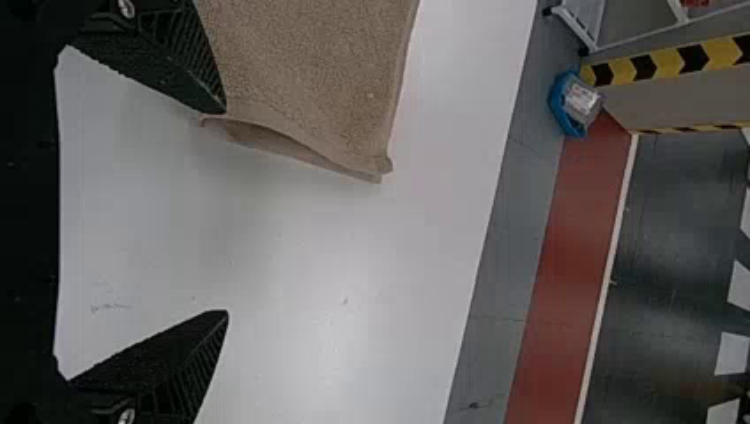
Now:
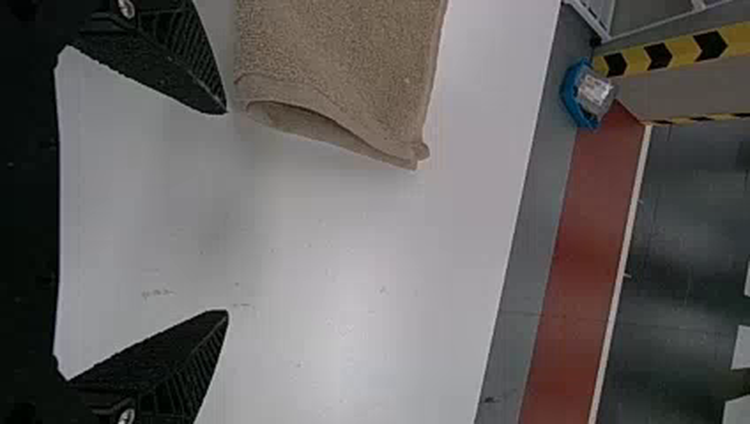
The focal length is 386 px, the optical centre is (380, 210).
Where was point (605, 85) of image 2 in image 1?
[592, 94]
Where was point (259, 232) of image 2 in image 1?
[216, 245]
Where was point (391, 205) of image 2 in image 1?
[356, 218]
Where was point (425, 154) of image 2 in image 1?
[388, 168]
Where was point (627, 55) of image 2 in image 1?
[613, 66]
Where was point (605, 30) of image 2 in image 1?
[593, 41]
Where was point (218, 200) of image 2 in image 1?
[173, 214]
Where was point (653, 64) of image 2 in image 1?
[639, 75]
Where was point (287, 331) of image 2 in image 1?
[245, 344]
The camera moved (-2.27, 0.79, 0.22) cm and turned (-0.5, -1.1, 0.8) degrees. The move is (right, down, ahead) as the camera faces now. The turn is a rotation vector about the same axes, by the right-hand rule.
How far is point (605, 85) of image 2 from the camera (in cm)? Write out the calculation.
Same point in image 1: (592, 94)
Lens distortion: small
Without the rotation = (592, 94) rotated by (0.5, 1.1, -0.8) degrees = (601, 86)
Parallax in x = 601 - 605 = -4 px, too small to triangulate
Estimated depth ≈ 188.3 cm
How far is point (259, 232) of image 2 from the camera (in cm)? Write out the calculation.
Same point in image 1: (216, 245)
Lens distortion: small
Without the rotation = (216, 245) rotated by (0.5, 1.1, -0.8) degrees = (225, 244)
Parallax in x = 225 - 259 = -34 px
Pixels from centre = 225 - 380 = -155 px
Depth = (focal length * move right - pixels from centre * move ahead) / parallax = (386 * (-2.27) - (-155) * 0.22) / (-34) = (-876.22 - (-34.1)) / (-34) = -842.12 / (-34) = 24.8 cm
